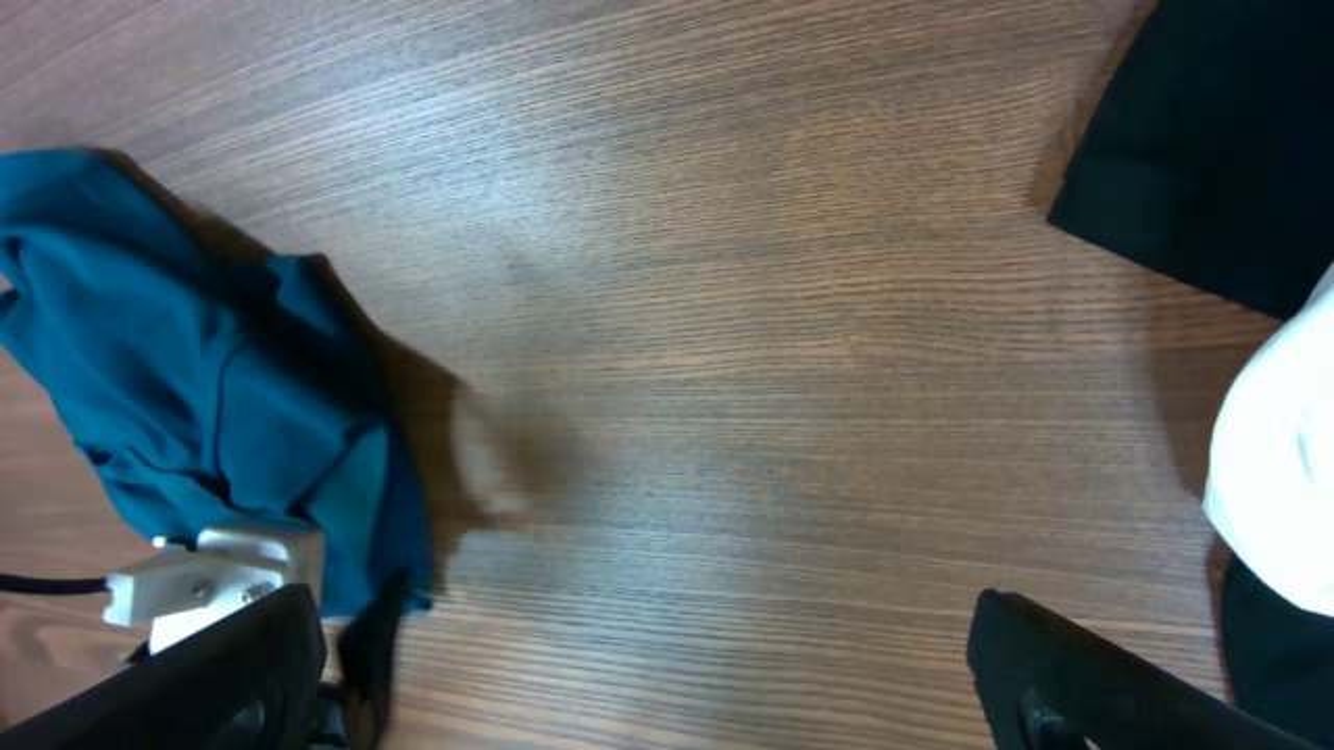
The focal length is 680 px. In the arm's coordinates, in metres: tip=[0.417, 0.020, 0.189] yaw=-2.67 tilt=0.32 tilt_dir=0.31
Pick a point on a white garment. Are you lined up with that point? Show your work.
White garment: pixel (1272, 455)
Where the gripper would land: (819, 287)
Error right in the picture ≈ 0.146 m
Error up in the picture ≈ -0.032 m
Picture right, in the arm's axes = (cos(yaw), sin(yaw)) = (cos(-2.67), sin(-2.67)) = (-0.891, -0.454)
Picture up, in the arm's axes = (-sin(yaw), cos(yaw)) = (0.454, -0.891)
Move = error right × picture right + error up × picture up = 0.146 × (-0.891, -0.454) + (-0.032) × (0.454, -0.891) = (-0.145, -0.038) m
New position = tip + move = (0.417, 0.020) + (-0.145, -0.038) = (0.272, -0.018) m
Distance to move = √((-0.145)² + (-0.038)²) = 0.150 m
Lined up (within 0.02 m)? 0.150 ≥ 0.02, so no
